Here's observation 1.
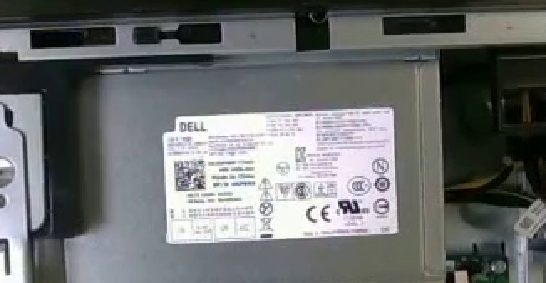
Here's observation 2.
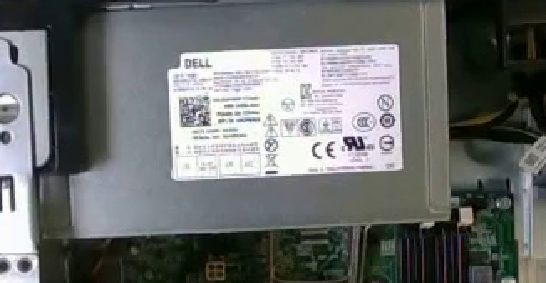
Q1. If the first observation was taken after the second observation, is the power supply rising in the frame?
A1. no

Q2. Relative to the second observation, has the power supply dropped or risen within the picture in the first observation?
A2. dropped

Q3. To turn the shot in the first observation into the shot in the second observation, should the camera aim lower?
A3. yes

